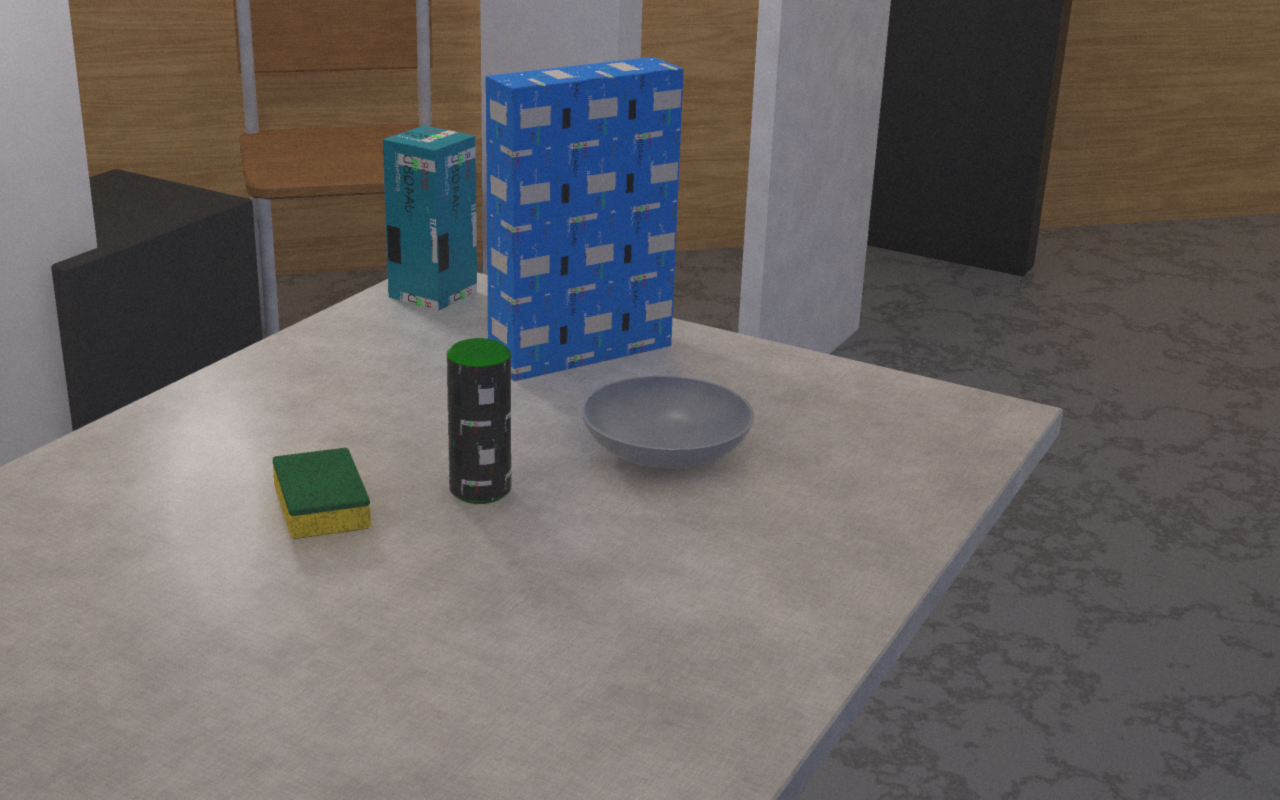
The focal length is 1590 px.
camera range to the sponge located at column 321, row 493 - 1.30 m
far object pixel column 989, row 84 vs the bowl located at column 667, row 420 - pixel column 989, row 84
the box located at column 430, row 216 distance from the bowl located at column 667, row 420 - 0.39 m
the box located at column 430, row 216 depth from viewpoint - 1.70 m
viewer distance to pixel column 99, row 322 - 2.80 m
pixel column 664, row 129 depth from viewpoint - 1.56 m
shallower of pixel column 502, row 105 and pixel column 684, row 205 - pixel column 502, row 105
